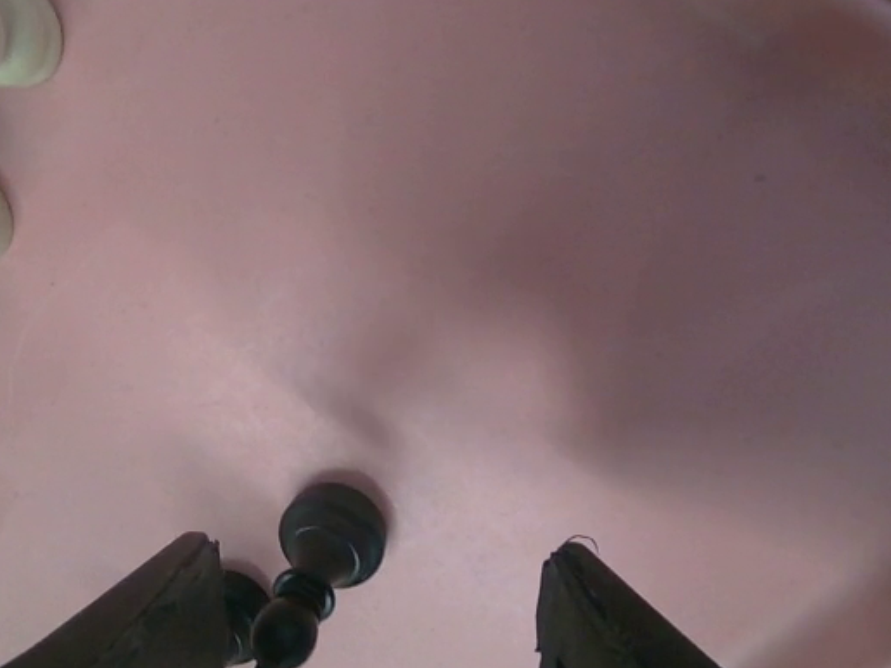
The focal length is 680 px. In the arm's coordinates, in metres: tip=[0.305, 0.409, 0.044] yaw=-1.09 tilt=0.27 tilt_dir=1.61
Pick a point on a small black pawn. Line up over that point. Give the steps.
Small black pawn: pixel (331, 528)
Where the gripper would land: (423, 484)
Offset right in the picture ≈ -0.015 m
Offset up in the picture ≈ -0.007 m
Picture right, in the arm's axes = (cos(yaw), sin(yaw)) = (cos(-1.09), sin(-1.09)) = (0.462, -0.887)
Picture up, in the arm's axes = (-sin(yaw), cos(yaw)) = (0.887, 0.462)
Move = offset right × picture right + offset up × picture up = -0.015 × (0.462, -0.887) + (-0.007) × (0.887, 0.462) = (-0.013, 0.010) m
Goal = tip + move = (0.305, 0.409) + (-0.013, 0.010) = (0.292, 0.419) m
Length of the move = √((-0.013)² + 0.010²) = 0.016 m
Lined up before the move (within 0.02 m)? 0.016 < 0.02, so yes
